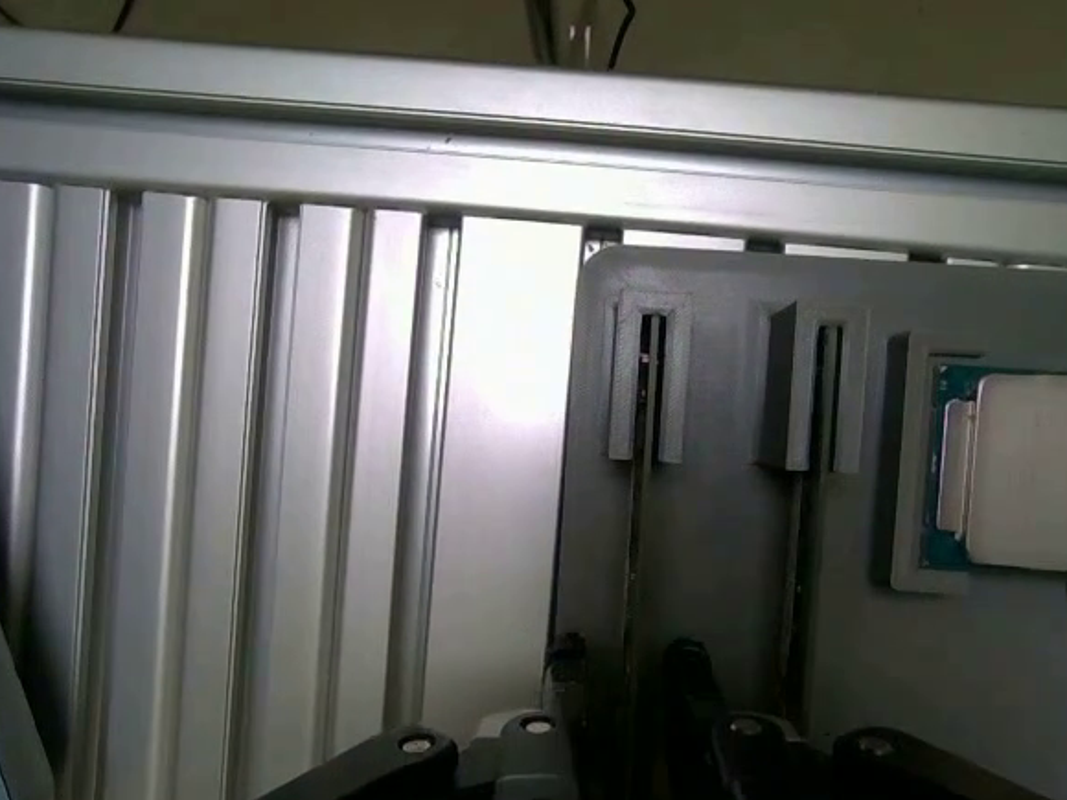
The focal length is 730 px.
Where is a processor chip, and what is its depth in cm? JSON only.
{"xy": [1053, 469], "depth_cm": 15.6}
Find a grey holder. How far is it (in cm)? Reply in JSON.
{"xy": [712, 554], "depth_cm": 17.2}
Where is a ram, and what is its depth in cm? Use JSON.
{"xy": [633, 534], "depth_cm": 16.8}
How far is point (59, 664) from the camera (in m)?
0.18
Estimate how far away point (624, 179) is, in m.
0.18
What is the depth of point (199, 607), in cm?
18.3
